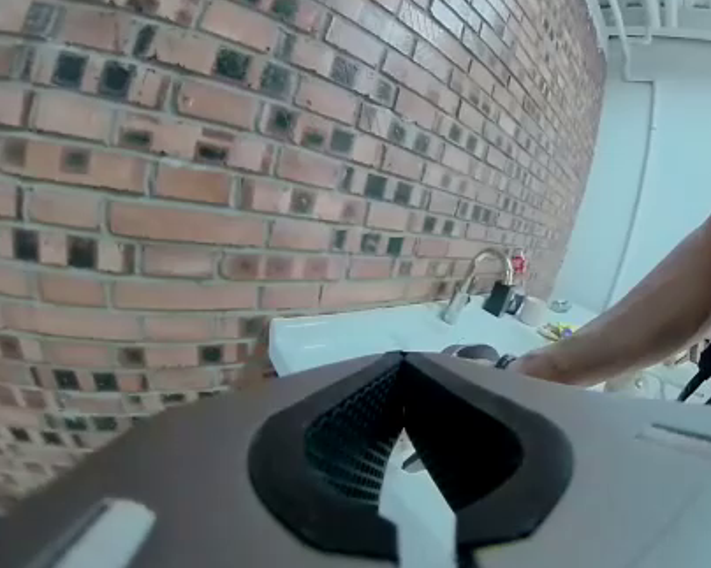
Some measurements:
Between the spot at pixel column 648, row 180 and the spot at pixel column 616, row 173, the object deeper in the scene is the spot at pixel column 616, row 173.
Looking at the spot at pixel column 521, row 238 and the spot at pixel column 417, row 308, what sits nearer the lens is the spot at pixel column 417, row 308.
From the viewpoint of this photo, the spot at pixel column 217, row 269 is 43 cm away.
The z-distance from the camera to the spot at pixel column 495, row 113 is 59 cm.
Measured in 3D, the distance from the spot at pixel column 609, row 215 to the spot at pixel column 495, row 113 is 143 cm.
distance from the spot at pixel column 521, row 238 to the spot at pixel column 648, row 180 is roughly 118 cm
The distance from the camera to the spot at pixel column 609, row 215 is 123 cm.
